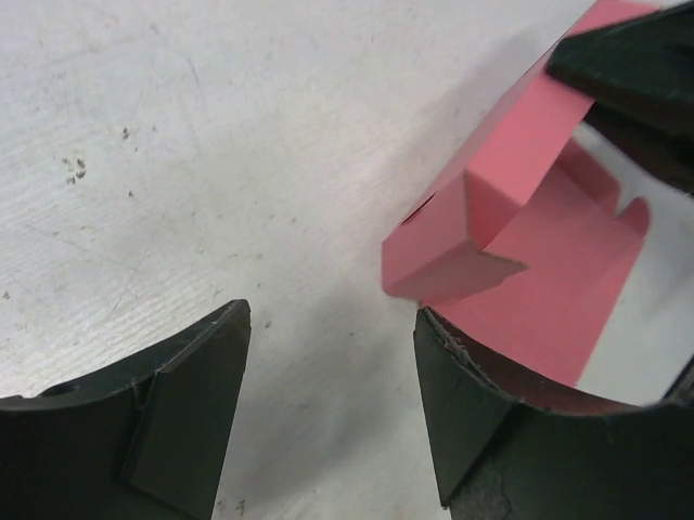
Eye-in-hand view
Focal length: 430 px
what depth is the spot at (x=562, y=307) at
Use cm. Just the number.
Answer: 23.3
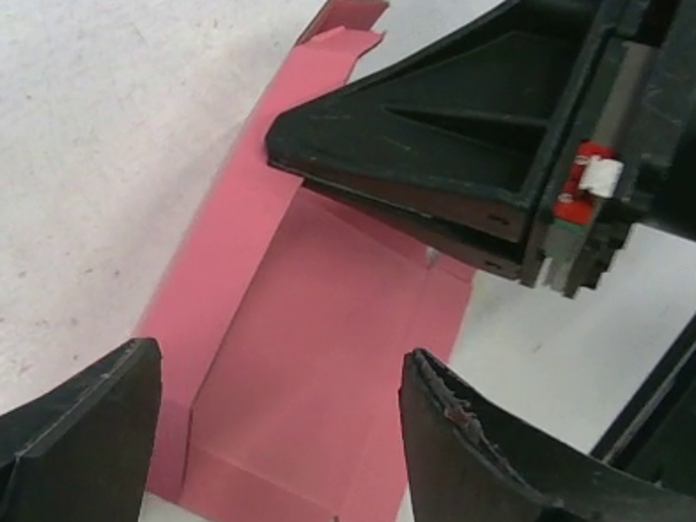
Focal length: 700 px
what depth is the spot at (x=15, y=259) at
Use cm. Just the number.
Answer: 24.2
